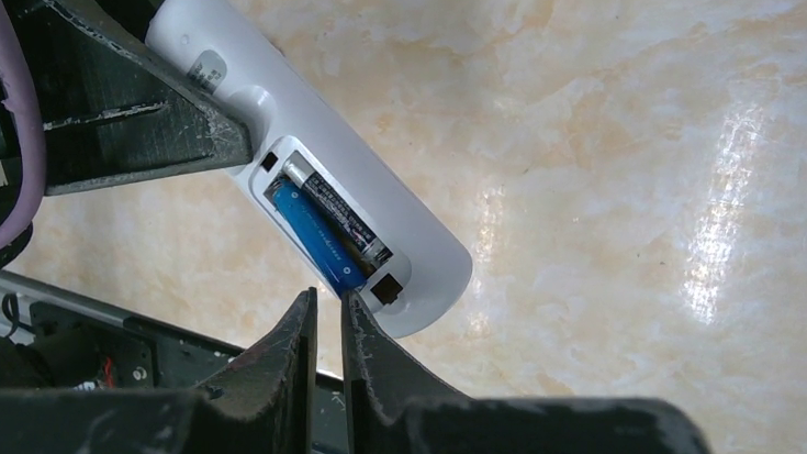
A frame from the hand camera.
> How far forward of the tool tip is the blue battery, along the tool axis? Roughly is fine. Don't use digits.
Twelve millimetres.
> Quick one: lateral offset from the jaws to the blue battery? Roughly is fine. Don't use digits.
Two millimetres left.
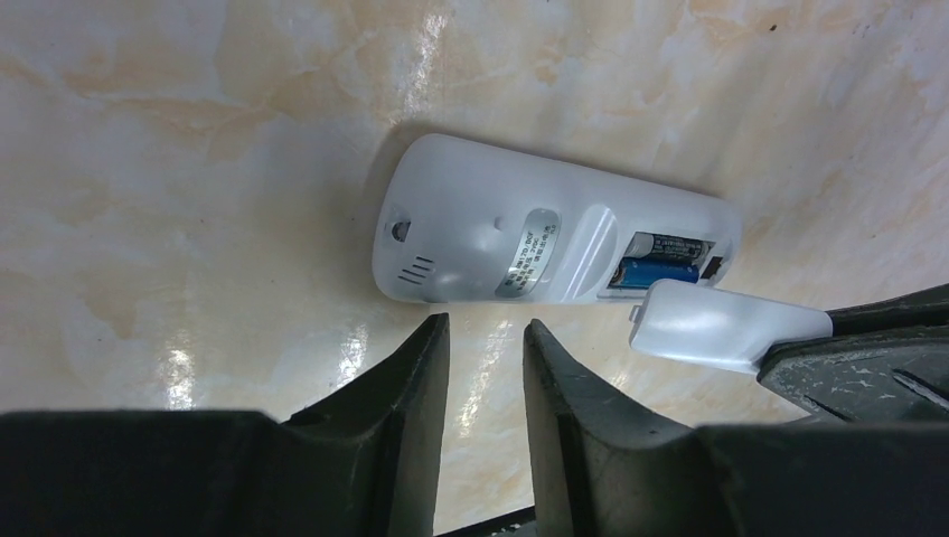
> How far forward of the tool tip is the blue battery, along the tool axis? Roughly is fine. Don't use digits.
Twenty millimetres.
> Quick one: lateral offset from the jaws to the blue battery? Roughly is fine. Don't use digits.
Fifty-one millimetres right.
